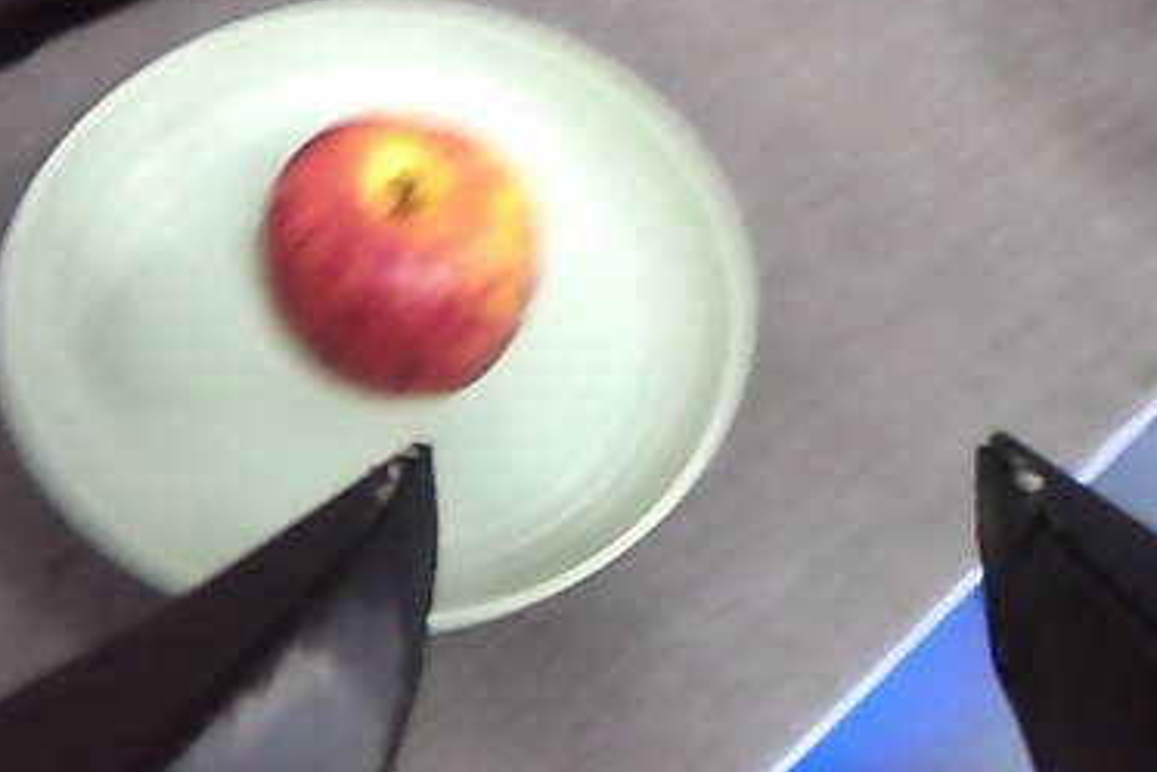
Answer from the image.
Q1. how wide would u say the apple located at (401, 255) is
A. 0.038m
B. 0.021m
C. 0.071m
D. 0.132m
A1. C

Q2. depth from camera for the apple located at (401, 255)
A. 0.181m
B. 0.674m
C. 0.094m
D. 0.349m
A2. D

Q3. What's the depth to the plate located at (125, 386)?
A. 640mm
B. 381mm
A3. B

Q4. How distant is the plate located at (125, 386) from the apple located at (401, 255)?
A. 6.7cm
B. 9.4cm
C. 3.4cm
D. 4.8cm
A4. B

